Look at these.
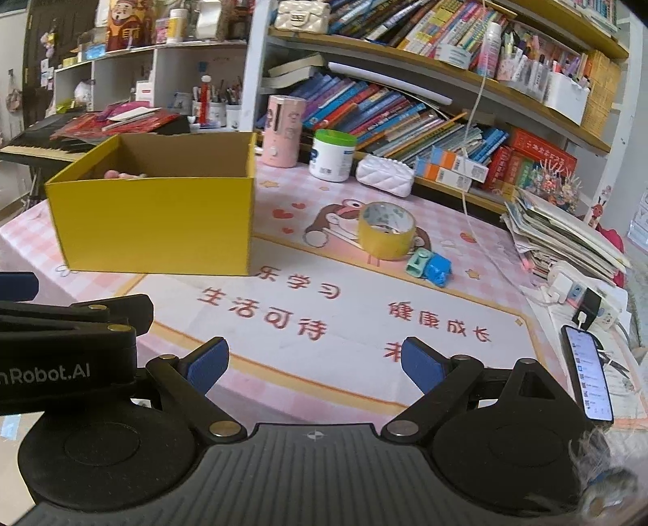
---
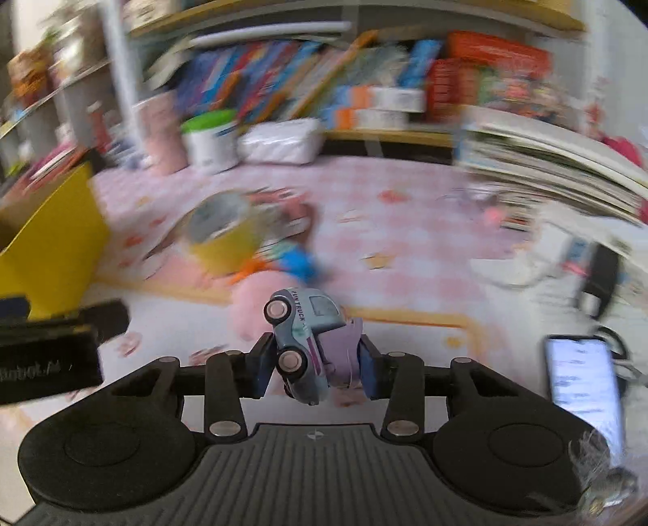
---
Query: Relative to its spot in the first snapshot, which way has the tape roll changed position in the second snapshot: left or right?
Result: left
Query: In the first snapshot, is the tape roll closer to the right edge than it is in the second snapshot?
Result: yes
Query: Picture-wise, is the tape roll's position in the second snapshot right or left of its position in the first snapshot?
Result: left
